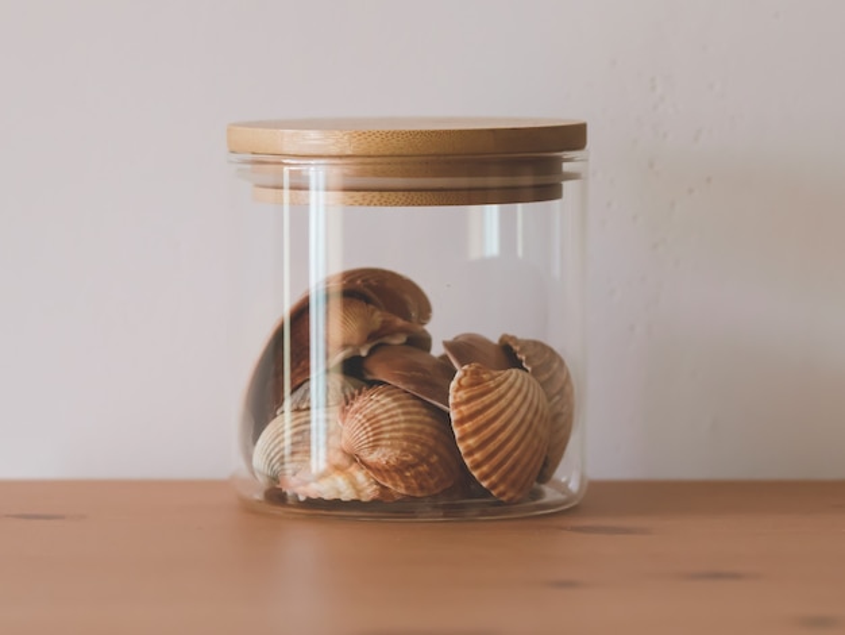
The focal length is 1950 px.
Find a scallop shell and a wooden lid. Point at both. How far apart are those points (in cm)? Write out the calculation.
Scallop shell: at (552, 391), depth ≈ 56.1 cm
Wooden lid: at (406, 137), depth ≈ 53.3 cm
Gap in the image plane ≈ 8.2 cm
Depth gap = 56.1 - 53.3 = 2.8 cm
Straight-line distance = √(gap in the image plane² + depth gap²) = √(8.2² + 2.8²) = 8.7 cm
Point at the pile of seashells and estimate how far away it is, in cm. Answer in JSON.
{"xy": [401, 403], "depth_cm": 54.1}
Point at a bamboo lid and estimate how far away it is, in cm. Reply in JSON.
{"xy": [406, 158], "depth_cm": 53.6}
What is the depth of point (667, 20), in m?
0.61
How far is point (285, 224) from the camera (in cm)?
57.2
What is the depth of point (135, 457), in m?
0.64
